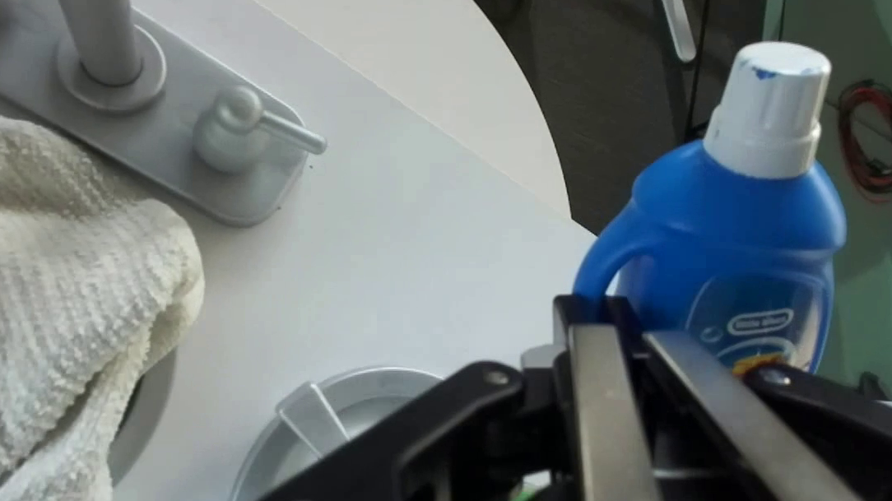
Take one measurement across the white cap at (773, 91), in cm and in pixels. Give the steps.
True size ≈ 2.8 cm
Endpoints: (752, 176), (785, 43)
Size in pixels = √((785 - 752)² + (176 - 43)²) = 137 px
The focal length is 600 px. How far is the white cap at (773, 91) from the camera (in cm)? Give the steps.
Depth = focal length · true size / size in pixels = 600 · 2.8 / 137 = 12.3 cm
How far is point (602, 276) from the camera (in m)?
0.155
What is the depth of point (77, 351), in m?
0.191
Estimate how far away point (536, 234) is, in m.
0.329
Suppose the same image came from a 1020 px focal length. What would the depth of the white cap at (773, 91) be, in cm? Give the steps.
Depth = focal length · true size / size in pixels = 1020 · 2.8 / 137 = 20.8 cm
